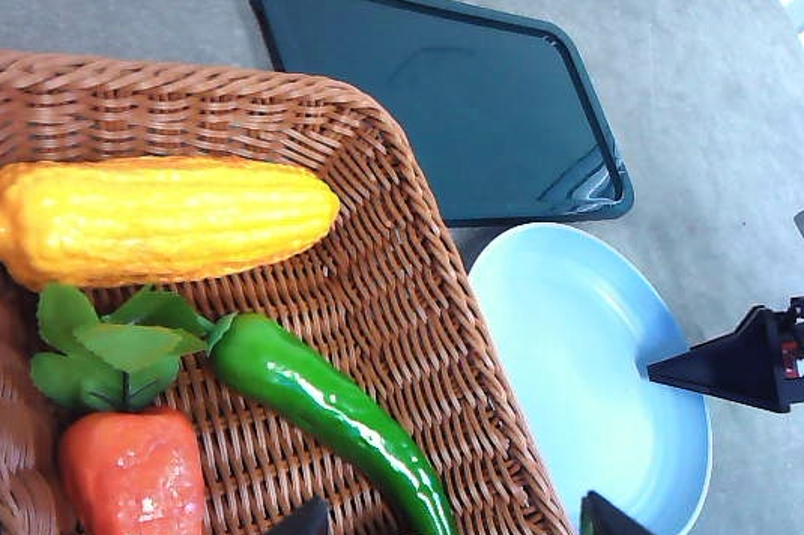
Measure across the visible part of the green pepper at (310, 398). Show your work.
Physical span ≈ 12.2 cm
Edges: (216, 324), (451, 509)
Apparent span = √((451 - 216)² + (509 - 324)²) = 299 px
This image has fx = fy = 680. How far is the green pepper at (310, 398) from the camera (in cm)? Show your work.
Distance = focal length × physical span / apparent span = 680 × 12.2 / 299 = 27.7 cm
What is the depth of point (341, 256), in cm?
33.0
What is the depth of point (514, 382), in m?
0.393
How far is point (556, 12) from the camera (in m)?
0.570
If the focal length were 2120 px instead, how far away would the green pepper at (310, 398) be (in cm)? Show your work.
Distance = focal length × physical span / apparent span = 2120 × 12.2 / 299 = 86.5 cm
